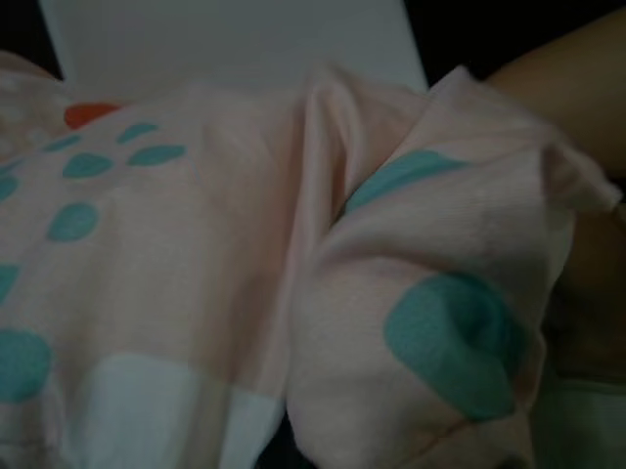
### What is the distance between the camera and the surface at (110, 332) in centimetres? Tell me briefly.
6.8 cm, roughly.

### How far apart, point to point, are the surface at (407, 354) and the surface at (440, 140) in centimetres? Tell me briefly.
approx 5.1 cm

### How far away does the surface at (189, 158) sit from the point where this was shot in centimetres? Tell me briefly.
Roughly 8.3 cm from the viewpoint.

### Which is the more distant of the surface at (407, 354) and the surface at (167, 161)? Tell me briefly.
The surface at (167, 161) is further.

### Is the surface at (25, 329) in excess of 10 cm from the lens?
nope

